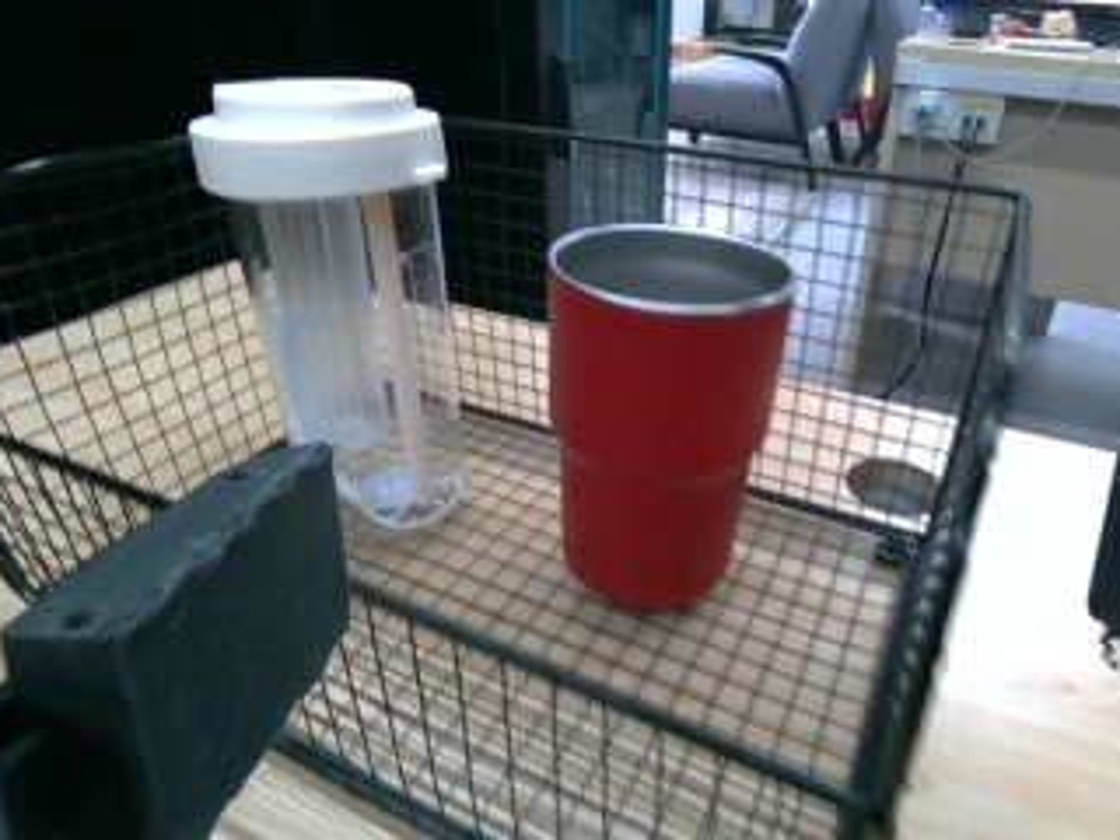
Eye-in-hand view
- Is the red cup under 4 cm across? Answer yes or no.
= No.
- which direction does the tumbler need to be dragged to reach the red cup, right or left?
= right
